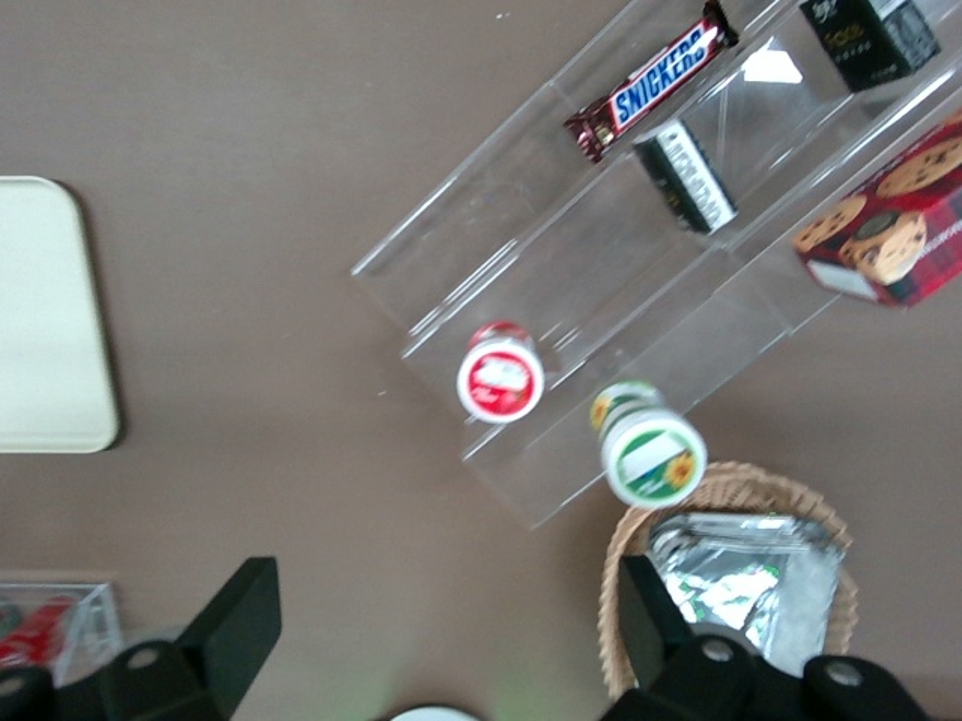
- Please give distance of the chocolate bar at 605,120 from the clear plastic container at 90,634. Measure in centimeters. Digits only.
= 73.8
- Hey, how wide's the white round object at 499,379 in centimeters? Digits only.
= 5.6
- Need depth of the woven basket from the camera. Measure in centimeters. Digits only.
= 55.2
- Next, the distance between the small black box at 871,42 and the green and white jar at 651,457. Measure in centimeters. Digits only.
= 29.0
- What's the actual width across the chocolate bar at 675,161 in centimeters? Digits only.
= 3.4
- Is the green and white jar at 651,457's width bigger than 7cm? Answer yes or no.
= No
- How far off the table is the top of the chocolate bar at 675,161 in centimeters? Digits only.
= 14.6
